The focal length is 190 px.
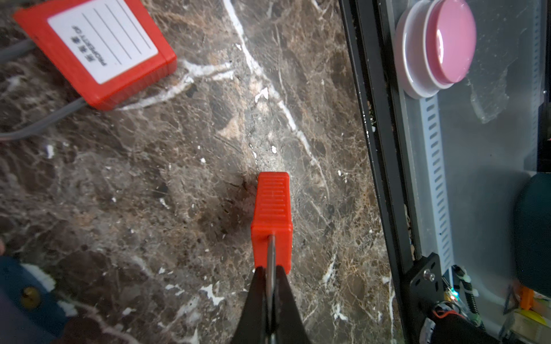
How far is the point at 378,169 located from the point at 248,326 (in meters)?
0.194

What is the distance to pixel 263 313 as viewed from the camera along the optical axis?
0.217 feet

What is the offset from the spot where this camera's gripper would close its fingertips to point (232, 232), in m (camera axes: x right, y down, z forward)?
(-0.026, -0.006, 0.047)

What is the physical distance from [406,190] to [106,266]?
28.5 centimetres

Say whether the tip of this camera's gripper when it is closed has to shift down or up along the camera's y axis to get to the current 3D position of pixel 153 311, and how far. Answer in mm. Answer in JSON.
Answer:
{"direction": "down", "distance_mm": 36}

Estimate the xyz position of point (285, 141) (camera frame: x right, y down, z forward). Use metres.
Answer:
(0.012, -0.018, 0.154)

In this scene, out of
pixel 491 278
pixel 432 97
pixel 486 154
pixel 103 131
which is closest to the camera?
pixel 103 131

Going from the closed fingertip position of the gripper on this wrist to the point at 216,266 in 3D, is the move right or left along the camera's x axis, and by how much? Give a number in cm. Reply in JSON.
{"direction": "left", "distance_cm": 3.7}

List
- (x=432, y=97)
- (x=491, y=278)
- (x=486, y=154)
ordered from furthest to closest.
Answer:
(x=491, y=278), (x=486, y=154), (x=432, y=97)

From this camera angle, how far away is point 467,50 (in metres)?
0.184

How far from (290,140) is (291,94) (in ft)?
0.109

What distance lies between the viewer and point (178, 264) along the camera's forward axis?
0.127 meters

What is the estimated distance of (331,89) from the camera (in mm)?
169

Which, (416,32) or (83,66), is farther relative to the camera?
(416,32)

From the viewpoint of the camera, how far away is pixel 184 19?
0.117 m

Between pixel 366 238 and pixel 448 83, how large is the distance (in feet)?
0.542

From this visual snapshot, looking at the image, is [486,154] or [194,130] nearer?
[194,130]

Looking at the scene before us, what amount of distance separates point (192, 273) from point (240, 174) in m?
0.071

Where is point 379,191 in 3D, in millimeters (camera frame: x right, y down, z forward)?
(119, 26, 209)

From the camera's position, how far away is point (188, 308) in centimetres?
13.2

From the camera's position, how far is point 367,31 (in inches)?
7.13

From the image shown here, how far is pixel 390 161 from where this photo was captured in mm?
212

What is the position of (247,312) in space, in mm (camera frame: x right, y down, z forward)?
(-8, 47, 66)

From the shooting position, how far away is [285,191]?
0.113 metres

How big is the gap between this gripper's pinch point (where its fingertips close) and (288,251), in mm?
15

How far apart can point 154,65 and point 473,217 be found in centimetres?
45.3
